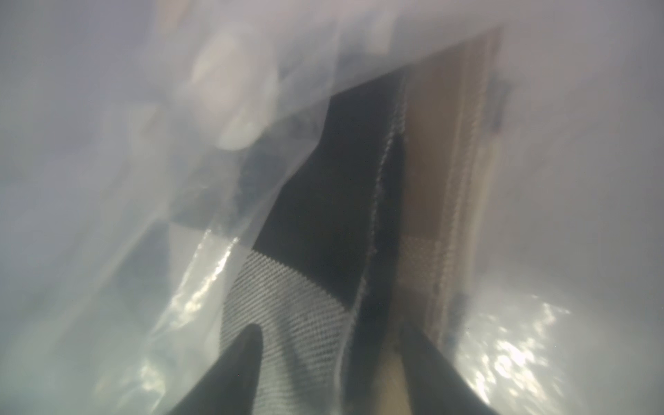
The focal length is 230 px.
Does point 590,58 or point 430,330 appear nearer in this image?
point 430,330

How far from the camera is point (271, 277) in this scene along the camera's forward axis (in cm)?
12.1

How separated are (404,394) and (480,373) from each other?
7.6 cm

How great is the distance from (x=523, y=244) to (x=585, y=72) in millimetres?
90

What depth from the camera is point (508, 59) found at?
14.0cm

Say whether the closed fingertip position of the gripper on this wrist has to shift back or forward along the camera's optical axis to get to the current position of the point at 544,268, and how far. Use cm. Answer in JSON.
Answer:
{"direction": "forward", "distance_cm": 3.0}

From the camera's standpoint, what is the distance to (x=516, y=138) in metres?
0.136

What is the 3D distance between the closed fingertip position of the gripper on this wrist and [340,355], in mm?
11

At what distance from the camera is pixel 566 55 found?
126 mm

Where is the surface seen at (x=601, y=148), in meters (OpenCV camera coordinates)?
(0.138, -0.026, 0.116)

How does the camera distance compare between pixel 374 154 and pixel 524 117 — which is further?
pixel 524 117

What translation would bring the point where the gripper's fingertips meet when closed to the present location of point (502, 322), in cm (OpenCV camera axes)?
(10.1, 1.3, 3.9)

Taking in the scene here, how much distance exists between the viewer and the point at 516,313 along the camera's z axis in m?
0.131

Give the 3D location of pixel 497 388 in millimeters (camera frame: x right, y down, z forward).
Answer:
(97, 99, 133)

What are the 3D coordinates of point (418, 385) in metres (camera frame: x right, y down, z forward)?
(0.029, 0.054, 0.074)

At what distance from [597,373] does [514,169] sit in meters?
0.100

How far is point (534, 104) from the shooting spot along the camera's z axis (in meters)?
0.132

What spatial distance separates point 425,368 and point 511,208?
0.359ft

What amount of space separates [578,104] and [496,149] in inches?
1.56

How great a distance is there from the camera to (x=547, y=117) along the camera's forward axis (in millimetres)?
129

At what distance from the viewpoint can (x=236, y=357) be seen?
0.075m

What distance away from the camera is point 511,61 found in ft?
0.458

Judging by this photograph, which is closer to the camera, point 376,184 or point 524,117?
point 376,184

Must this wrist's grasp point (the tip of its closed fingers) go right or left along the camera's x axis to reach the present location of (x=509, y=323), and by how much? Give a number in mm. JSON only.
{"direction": "right", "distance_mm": 103}

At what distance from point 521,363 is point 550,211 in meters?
0.079
